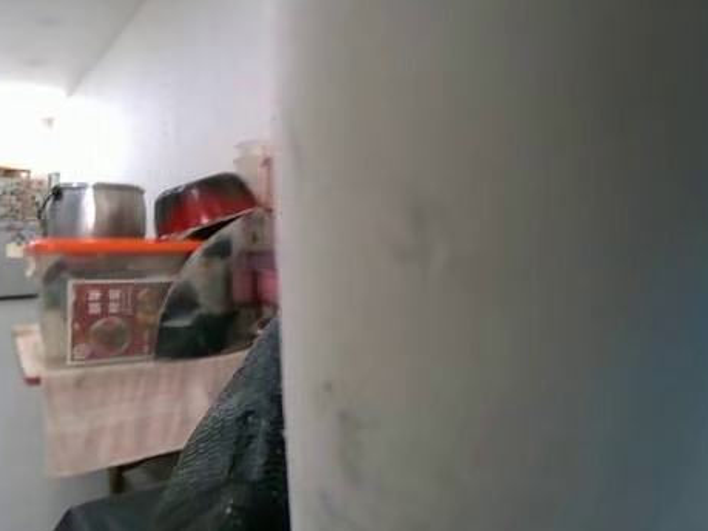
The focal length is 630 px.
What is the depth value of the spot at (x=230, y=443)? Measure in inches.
3.0 in

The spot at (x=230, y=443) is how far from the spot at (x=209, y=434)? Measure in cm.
1.6 cm

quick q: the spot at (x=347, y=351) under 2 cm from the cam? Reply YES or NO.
NO

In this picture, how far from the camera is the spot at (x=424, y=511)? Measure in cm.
5.4 cm

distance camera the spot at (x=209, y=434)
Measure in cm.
9.0 cm

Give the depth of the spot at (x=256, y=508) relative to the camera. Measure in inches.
2.5 in

